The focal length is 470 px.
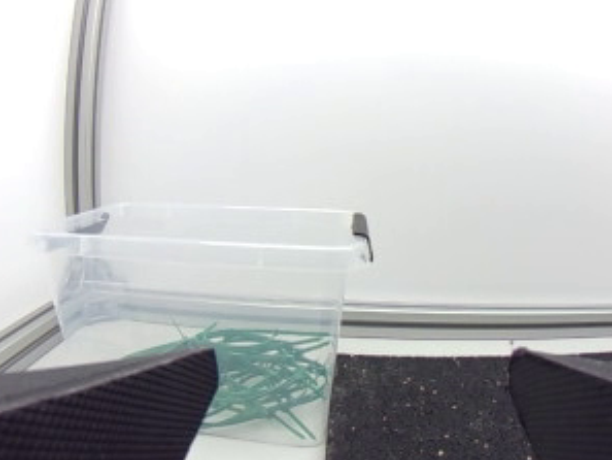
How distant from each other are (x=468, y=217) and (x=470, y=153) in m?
0.087

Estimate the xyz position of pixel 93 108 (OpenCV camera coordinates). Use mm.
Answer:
(-305, -171, 603)

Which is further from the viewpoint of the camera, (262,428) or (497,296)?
(497,296)

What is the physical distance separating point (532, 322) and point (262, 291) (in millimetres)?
430

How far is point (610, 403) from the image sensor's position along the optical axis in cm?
6.1

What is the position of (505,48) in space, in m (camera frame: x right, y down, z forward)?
(0.264, -0.248, 0.557)

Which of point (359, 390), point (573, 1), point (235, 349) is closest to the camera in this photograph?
point (235, 349)

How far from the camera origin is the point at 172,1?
593 mm

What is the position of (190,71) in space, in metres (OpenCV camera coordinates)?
(-0.164, -0.218, 0.609)

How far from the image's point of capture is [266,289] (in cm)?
32.4

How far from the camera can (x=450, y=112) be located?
1.911ft

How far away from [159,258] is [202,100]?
0.353 meters

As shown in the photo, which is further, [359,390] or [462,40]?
[462,40]

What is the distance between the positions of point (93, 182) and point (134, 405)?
24.56 inches

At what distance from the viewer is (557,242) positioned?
1.958 feet

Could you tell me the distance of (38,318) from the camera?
51.3 centimetres

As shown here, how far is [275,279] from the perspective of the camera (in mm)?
320

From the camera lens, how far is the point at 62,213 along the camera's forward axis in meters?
0.603

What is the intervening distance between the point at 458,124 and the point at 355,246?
351 millimetres

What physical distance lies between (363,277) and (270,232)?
197 millimetres

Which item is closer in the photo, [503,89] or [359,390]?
[359,390]

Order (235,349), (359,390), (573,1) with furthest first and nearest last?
1. (573,1)
2. (359,390)
3. (235,349)

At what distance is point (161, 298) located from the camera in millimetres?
341
